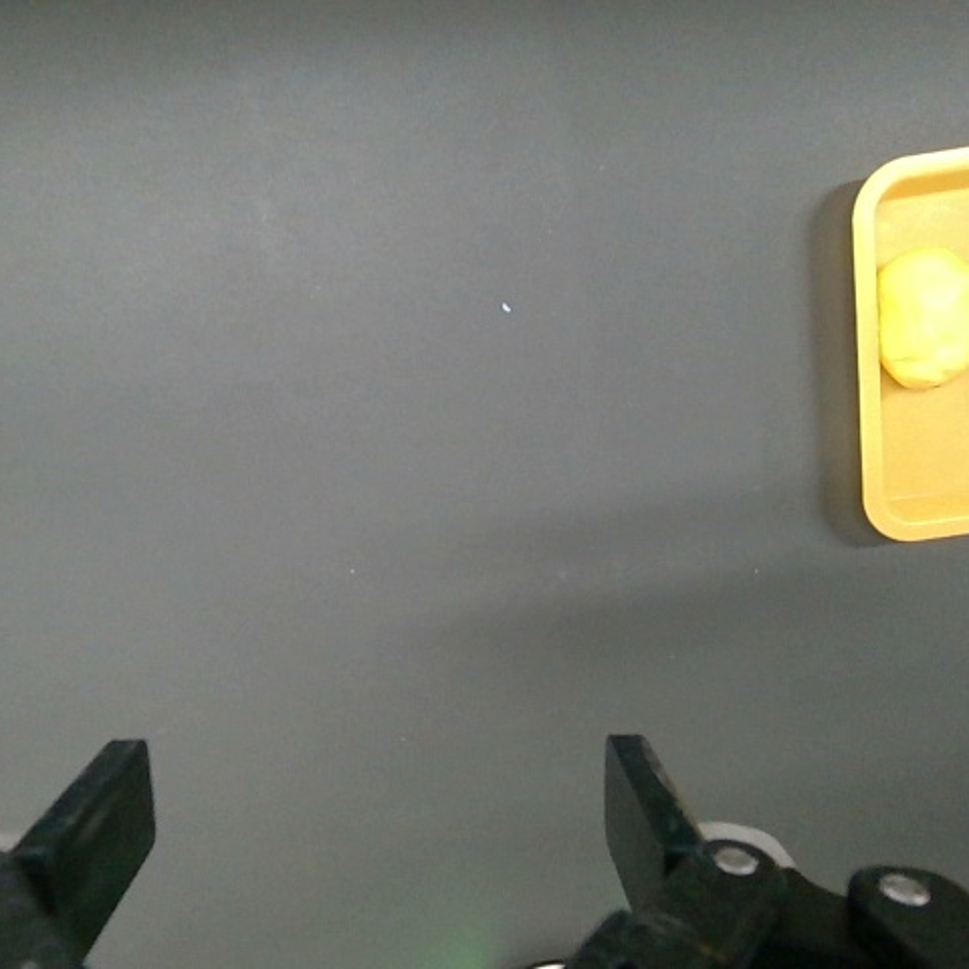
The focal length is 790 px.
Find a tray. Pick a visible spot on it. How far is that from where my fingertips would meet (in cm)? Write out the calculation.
Where the fingertips would meet: at (381, 788), depth ≈ 16.4 cm
Tray: at (963, 455), depth ≈ 57.4 cm
Forward = object depth - fingertip depth = 57.4 - 16.4 = 41.0 cm
Right of the fingertips ≈ 40.5 cm
Down from the fingertips ≈ -9.0 cm
Distance = sqrt(forward^2 + right^2 + down^2) = sqrt(41.0^2 + 40.5^2 + (-9.0)^2) = 58.3 cm
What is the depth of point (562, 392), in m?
0.572
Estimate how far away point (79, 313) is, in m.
0.564
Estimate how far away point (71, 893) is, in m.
0.118
